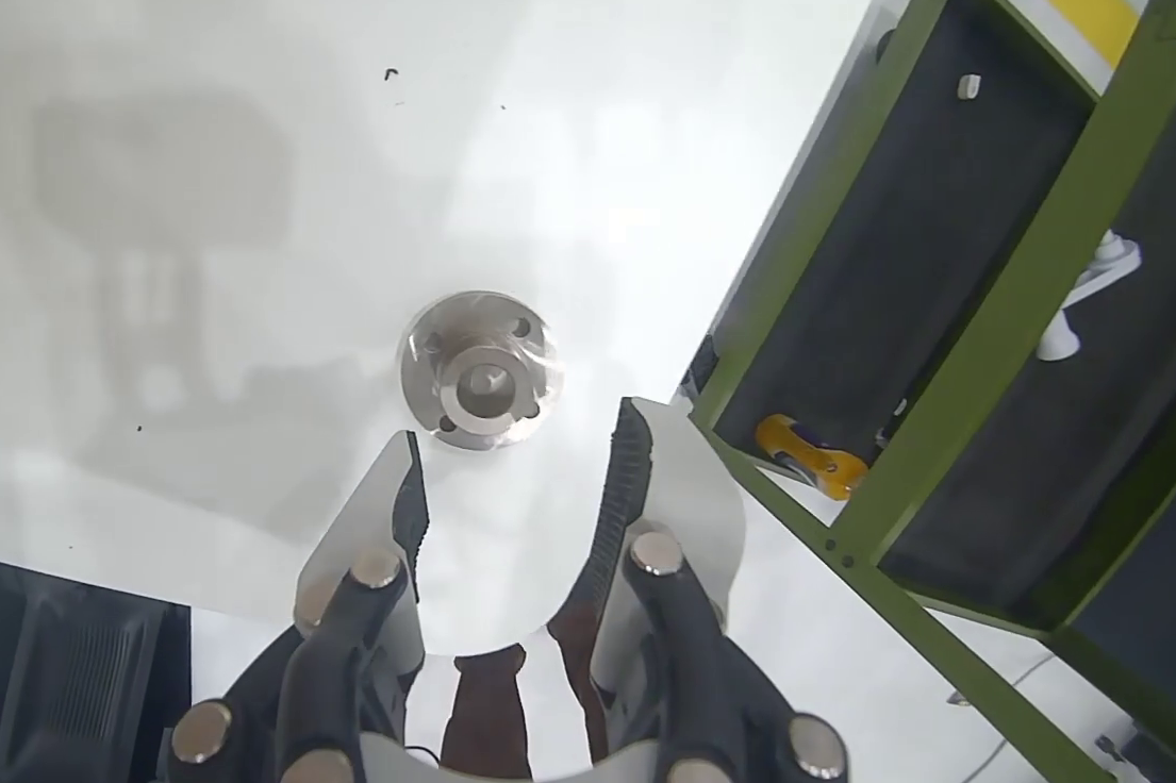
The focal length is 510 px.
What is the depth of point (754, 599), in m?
1.13
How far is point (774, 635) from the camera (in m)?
1.18
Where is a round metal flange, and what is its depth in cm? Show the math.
Pixel: (481, 371)
Endpoints: (457, 294), (502, 445)
Apparent span = sqrt((502 - 457)^2 + (445 - 294)^2) = 158 px
Actual span ≈ 5.6 cm
Distance = focal length * actual span / apparent span = 510 * 5.6 / 158 = 18.1 cm
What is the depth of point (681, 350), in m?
0.19
